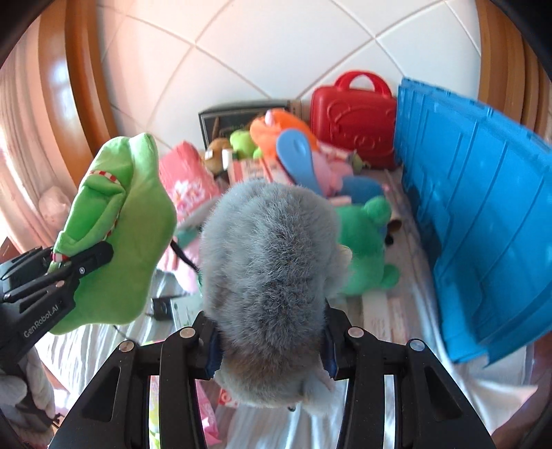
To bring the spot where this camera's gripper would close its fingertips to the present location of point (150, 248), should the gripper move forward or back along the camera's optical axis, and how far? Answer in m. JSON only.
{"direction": "forward", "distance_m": 0.021}

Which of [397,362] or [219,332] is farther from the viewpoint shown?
[219,332]

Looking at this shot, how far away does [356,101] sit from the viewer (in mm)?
438

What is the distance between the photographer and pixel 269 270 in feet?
0.27

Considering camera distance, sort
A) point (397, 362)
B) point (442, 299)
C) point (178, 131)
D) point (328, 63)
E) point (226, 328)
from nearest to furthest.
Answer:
point (397, 362), point (226, 328), point (442, 299), point (328, 63), point (178, 131)

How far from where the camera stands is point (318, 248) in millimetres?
87

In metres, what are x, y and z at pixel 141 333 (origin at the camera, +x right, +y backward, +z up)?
(-0.212, -0.271, -0.157)

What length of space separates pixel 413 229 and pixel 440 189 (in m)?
0.17

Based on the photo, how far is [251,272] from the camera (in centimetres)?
8.3

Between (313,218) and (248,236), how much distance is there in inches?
1.09

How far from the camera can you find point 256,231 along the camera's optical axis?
0.277 feet

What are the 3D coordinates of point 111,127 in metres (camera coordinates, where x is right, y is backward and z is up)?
(-0.674, -0.617, 0.455)

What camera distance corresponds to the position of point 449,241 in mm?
203

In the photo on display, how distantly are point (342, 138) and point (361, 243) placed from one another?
15.82 inches

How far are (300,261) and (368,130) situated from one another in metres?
0.56

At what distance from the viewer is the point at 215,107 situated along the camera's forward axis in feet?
1.94

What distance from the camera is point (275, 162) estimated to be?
0.33 m

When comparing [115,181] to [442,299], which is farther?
[442,299]

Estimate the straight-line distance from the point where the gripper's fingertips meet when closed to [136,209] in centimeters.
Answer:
12.7

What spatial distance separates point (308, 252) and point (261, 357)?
4.9cm

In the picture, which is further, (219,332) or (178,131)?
(178,131)

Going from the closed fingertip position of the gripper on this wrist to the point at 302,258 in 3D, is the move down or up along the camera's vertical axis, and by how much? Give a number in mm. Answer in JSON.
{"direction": "up", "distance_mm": 28}

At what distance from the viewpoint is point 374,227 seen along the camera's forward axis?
0.25 m

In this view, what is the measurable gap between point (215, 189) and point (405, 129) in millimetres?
419

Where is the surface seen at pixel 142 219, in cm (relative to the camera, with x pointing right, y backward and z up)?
(-10.4, -14.7, 1.3)

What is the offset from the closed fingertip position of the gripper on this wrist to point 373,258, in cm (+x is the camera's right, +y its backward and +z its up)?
(12.2, -11.0, 1.0)

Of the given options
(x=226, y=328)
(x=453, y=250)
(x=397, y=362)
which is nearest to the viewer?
(x=397, y=362)
